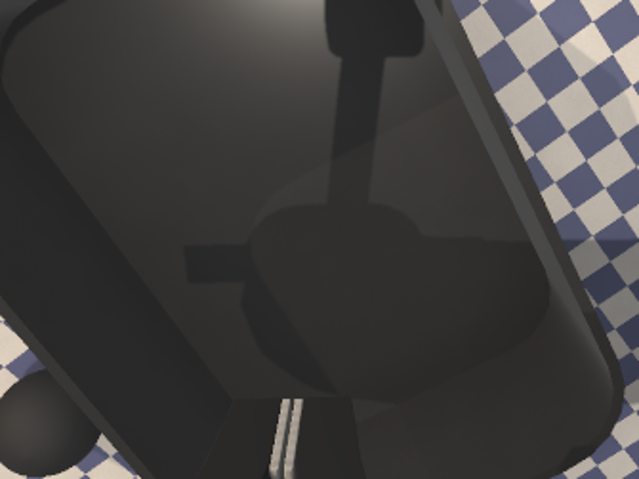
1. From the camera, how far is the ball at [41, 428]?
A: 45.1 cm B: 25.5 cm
B
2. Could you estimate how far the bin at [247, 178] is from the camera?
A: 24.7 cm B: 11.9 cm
A
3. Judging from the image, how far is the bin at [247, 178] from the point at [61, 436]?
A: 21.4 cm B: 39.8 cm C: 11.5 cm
C
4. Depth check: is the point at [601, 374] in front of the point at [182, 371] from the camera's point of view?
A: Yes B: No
A
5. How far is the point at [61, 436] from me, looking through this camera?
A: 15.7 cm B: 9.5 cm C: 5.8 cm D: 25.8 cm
D
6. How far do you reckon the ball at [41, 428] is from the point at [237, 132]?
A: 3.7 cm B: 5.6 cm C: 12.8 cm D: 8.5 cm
C
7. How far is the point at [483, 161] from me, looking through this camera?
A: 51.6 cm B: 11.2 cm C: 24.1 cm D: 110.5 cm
C
